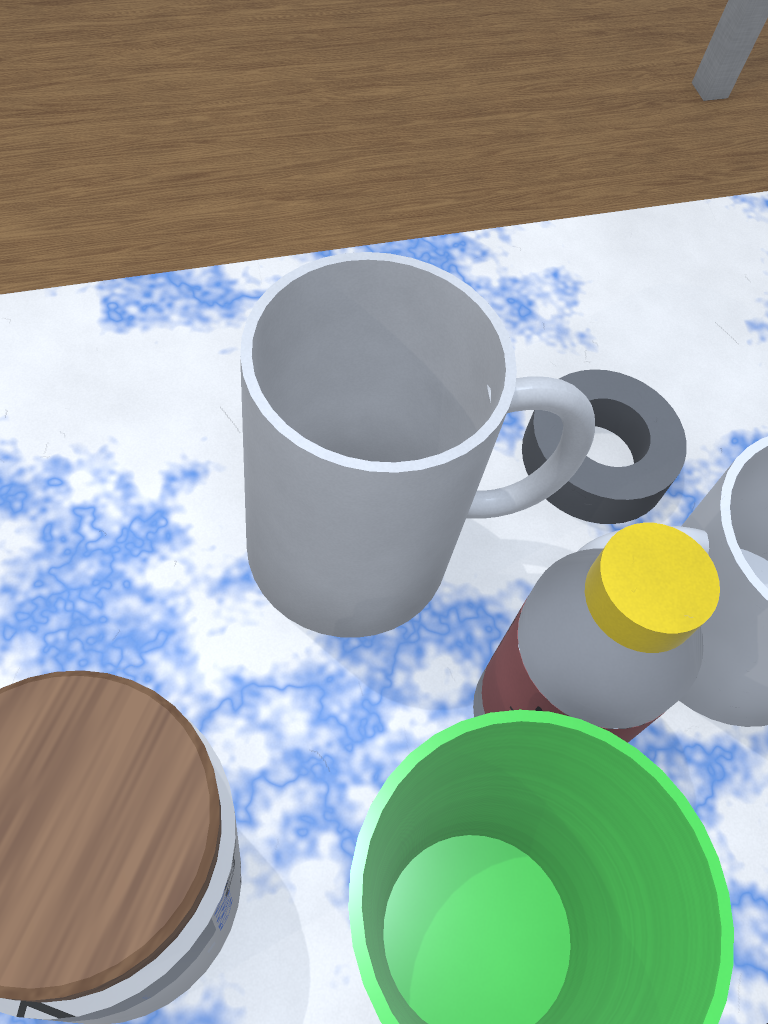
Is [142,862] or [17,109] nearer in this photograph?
[142,862]

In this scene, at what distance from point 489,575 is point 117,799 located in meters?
0.180

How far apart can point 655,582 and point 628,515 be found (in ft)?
0.448

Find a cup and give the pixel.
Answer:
(538, 883)

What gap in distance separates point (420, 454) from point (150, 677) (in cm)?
12.2

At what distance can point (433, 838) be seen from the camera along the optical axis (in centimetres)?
29.0

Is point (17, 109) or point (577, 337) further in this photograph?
point (17, 109)

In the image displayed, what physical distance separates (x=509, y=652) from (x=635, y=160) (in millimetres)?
1594

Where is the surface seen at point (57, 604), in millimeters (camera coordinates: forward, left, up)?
(324, 113, -32)

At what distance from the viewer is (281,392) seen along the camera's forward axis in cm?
30.3

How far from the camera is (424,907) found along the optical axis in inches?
11.24

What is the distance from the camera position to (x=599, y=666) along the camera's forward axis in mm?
240

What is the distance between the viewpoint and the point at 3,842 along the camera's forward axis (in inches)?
7.66

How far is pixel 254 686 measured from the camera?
1.042 feet

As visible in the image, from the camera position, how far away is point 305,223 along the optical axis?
4.917 feet

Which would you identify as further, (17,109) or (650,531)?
(17,109)

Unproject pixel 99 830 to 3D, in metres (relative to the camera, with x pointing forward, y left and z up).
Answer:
(0.198, 0.060, -0.067)

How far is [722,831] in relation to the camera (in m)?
0.311
